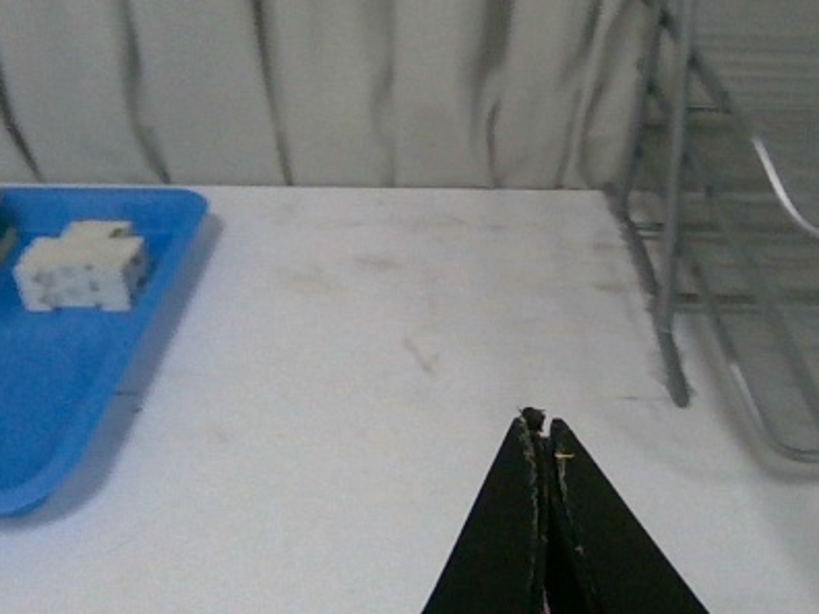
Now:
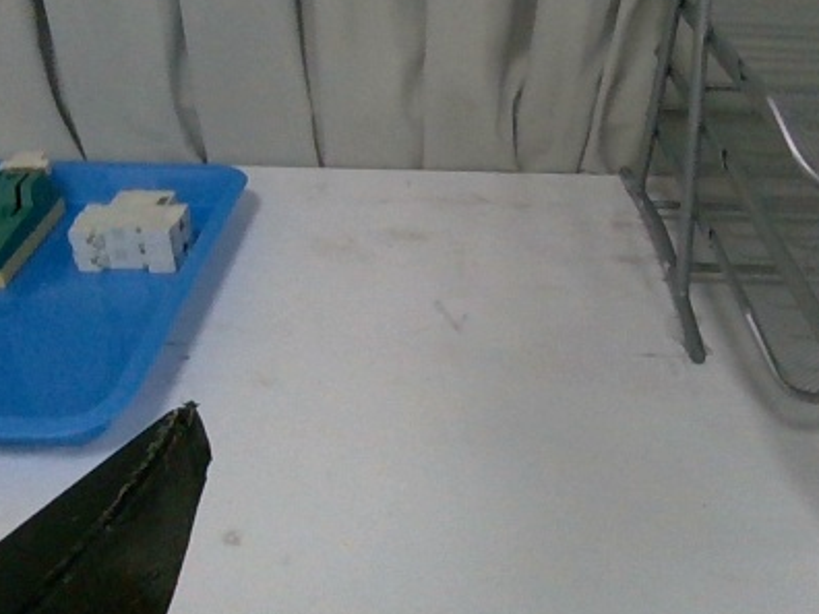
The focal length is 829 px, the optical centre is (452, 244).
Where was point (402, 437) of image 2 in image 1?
[366, 498]
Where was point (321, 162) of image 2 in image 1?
[289, 180]
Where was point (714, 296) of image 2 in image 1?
[698, 329]
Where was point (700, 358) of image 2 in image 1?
[683, 401]
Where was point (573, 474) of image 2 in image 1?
hidden
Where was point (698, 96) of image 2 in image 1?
[680, 119]
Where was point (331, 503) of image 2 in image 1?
[289, 579]
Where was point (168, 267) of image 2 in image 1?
[122, 305]
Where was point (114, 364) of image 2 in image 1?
[61, 418]
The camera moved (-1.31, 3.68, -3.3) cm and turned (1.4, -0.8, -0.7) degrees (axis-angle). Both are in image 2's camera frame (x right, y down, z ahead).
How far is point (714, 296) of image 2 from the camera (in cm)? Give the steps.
Same point in image 1: (698, 329)
Lens distortion: small
With the camera's turn undone = (698, 329) rotated by (-1.4, 0.8, 0.7) degrees = (710, 353)
Disparity in y = 353 - 296 = 57 px
Pixels from centre = 353 - 244 = 109 px
Depth = (focal length * move down - pixels from centre * move ahead) / disparity = (829 * 3.68 - 109 * (-3.3)) / 57 = (3050.72 - (-359.7)) / 57 = 3410.42 / 57 = 59.8 cm
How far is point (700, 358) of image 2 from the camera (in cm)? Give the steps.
Same point in image 1: (683, 401)
Lens distortion: small
With the camera's turn undone = (683, 401) rotated by (-1.4, 0.8, 0.7) degrees = (695, 426)
Disparity in y = 426 - 358 = 68 px
Pixels from centre = 426 - 244 = 182 px
Depth = (focal length * move down - pixels from centre * move ahead) / disparity = (829 * 3.68 - 182 * (-3.3)) / 68 = (3050.72 - (-600.6)) / 68 = 3651.32 / 68 = 53.7 cm
